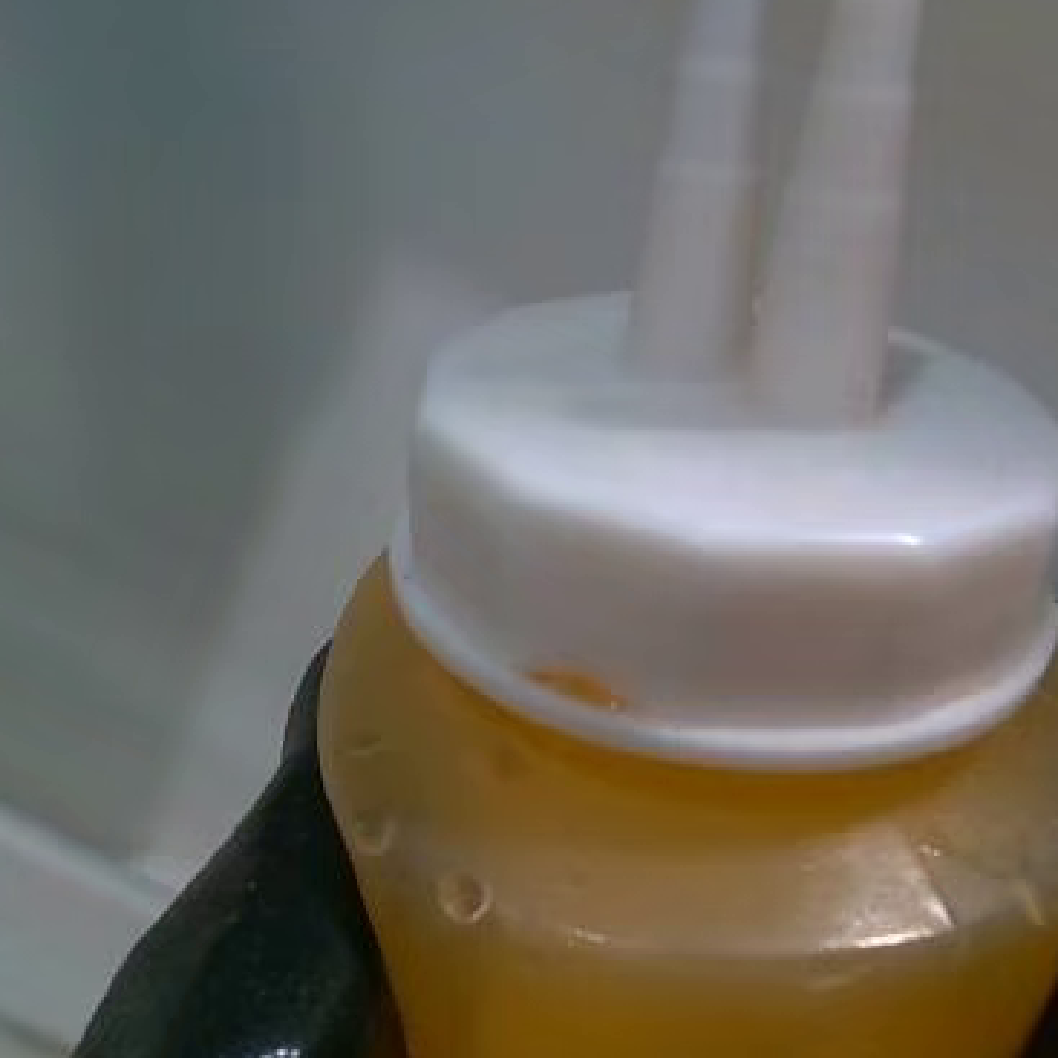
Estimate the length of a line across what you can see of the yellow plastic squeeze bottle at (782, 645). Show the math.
Physical span ~ 4.1 cm
Edges: (321, 712), (1055, 607)
Span in the image = sqrt((1055 - 321)**2 + (712 - 607)**2) = 741 px
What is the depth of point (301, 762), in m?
0.065
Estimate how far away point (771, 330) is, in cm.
6.1
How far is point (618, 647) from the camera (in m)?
0.056
